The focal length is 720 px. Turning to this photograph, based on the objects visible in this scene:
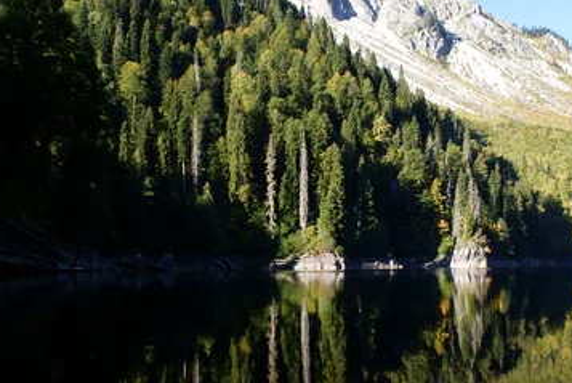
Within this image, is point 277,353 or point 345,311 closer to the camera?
point 277,353

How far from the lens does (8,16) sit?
49.2m

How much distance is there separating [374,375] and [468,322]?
517 inches

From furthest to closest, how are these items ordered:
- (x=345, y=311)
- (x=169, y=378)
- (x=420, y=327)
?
(x=345, y=311), (x=420, y=327), (x=169, y=378)

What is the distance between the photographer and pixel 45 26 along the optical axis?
50.5 meters

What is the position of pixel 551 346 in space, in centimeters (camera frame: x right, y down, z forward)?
(850, 496, 2252)

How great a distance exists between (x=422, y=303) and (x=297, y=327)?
579 inches

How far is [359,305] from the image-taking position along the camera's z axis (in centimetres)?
3715

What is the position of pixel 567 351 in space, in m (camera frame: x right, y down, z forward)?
(8.66, 4.92, 21.62)

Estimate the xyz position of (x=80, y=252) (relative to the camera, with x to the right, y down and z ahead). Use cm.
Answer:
(-1562, 468, 5612)

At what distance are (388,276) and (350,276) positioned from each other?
175 inches

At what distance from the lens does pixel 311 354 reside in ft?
66.0

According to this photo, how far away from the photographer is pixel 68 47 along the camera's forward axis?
52727mm

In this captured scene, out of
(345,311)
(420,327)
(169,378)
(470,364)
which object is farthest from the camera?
(345,311)

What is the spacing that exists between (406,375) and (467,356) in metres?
3.78

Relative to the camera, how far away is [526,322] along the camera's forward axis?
29389 mm

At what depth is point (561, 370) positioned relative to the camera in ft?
60.6

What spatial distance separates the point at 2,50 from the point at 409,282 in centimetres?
3715

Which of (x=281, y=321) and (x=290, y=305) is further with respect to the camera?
(x=290, y=305)

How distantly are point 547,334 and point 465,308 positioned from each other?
11.0 metres

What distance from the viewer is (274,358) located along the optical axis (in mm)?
19439

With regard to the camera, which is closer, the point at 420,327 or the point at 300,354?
the point at 300,354

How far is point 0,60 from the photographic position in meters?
49.3
